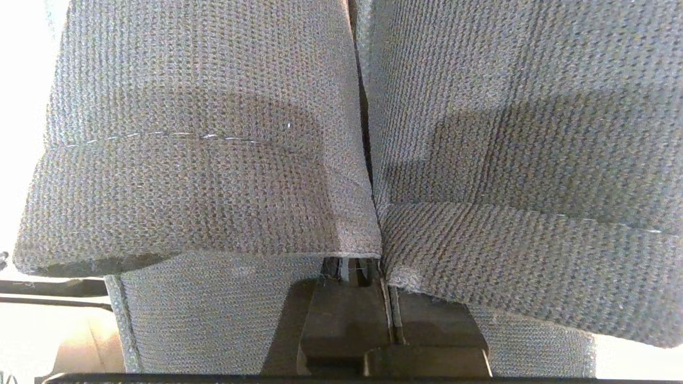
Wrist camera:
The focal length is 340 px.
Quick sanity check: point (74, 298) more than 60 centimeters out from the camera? No.
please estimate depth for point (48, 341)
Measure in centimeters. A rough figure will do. 33
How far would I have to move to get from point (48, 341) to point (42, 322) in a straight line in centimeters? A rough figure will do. 2
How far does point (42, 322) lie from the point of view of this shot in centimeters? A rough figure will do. 32
